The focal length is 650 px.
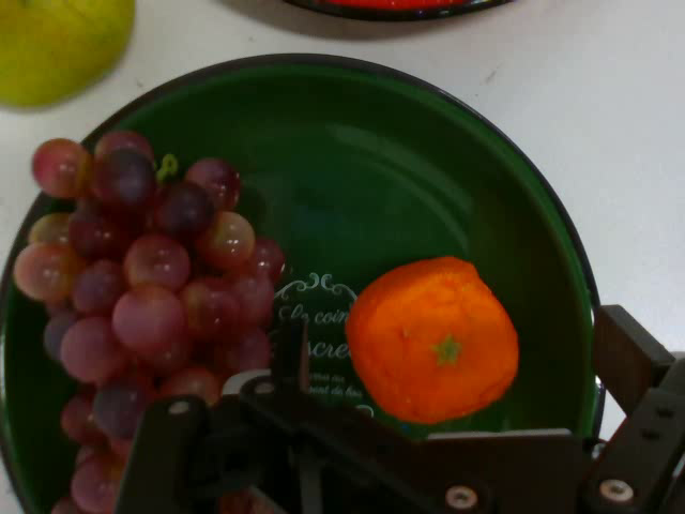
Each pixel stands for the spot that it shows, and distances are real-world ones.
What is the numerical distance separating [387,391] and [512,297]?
0.221ft

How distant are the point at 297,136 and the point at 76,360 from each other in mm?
118

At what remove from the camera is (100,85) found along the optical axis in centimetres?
27.1

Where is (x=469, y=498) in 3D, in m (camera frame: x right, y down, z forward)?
(0.017, 0.034, 0.090)

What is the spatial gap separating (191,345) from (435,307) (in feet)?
0.265

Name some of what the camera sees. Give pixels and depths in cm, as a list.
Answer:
- grapes [150, 311]: 20.0 cm
- green plate [429, 170]: 25.8 cm

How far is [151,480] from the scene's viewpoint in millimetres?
105

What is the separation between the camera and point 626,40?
0.871 ft

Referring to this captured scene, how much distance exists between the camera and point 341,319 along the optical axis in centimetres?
26.1

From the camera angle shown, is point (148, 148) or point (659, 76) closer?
point (148, 148)

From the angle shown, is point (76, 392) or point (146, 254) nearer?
point (146, 254)

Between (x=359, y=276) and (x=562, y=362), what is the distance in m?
0.083

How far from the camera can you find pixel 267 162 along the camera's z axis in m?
0.262

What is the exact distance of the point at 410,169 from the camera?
10.21 inches

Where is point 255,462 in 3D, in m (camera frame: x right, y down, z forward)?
(-0.017, 0.041, 0.129)

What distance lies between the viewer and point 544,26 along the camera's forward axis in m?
0.267

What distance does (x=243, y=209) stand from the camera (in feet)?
0.862

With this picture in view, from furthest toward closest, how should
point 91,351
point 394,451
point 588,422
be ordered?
point 588,422 → point 91,351 → point 394,451
